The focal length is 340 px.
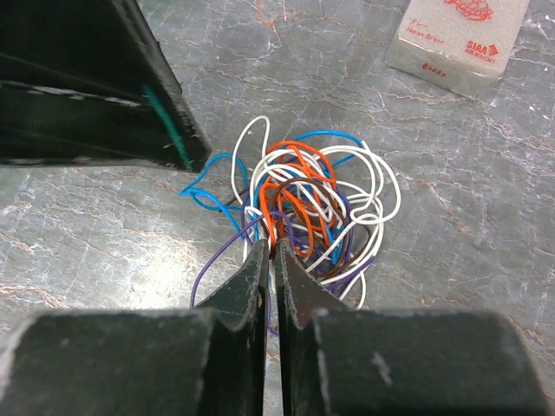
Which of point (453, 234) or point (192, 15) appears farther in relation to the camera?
point (192, 15)

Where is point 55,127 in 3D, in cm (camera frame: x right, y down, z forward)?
(-6.3, -2.3, 9.6)

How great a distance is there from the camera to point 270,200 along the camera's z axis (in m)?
0.17

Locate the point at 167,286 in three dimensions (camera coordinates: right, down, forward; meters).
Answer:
(-0.065, 0.047, 0.205)

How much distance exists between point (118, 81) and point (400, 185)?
17.3cm

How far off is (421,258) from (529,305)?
68 millimetres

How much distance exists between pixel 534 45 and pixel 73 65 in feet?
0.94

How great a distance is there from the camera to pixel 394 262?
0.673 ft

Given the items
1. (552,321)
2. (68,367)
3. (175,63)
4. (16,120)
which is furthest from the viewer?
(175,63)

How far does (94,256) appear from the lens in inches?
8.24

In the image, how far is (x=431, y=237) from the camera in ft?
0.68

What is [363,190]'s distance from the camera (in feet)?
0.71

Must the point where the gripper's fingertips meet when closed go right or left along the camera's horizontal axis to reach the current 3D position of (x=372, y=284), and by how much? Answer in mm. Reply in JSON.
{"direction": "right", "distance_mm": 60}

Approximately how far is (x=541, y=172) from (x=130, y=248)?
266 millimetres

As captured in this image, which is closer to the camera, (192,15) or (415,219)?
(415,219)

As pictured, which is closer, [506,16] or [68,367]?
[68,367]

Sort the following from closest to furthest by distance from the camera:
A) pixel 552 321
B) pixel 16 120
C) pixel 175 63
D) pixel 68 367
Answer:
pixel 68 367 → pixel 16 120 → pixel 552 321 → pixel 175 63

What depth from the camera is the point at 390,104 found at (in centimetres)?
22.8

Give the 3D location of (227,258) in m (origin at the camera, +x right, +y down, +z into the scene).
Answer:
(-0.030, 0.031, 0.207)

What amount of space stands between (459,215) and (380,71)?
110 mm

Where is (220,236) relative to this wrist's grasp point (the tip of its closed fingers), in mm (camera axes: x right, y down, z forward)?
(-32, -1, 61)

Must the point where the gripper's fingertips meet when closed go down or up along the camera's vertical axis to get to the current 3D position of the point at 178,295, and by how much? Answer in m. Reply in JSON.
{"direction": "down", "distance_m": 0.034}

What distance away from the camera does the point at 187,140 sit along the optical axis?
0.12 meters

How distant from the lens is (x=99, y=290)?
205mm

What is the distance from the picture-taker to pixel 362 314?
1.33 inches

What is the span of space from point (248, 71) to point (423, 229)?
0.16 metres

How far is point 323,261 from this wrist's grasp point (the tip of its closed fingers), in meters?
0.04
